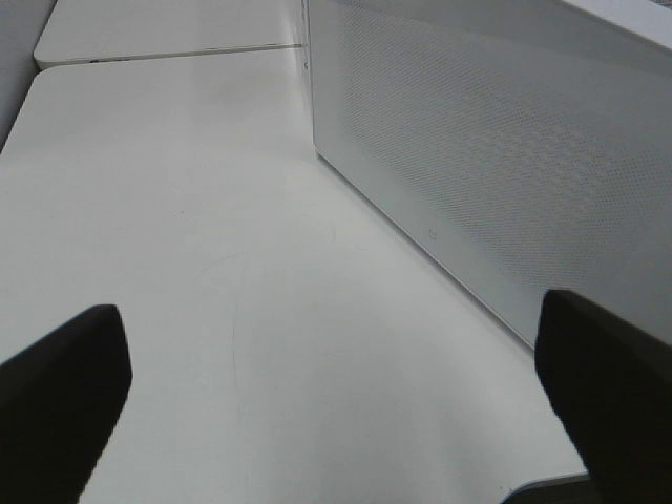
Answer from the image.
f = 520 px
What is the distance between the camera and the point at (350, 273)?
0.445 m
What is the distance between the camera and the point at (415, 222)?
0.451 m
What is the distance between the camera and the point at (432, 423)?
0.357 m
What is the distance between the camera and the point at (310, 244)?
0.470 m
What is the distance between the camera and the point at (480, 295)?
0.419 m
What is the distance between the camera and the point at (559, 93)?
0.270 m
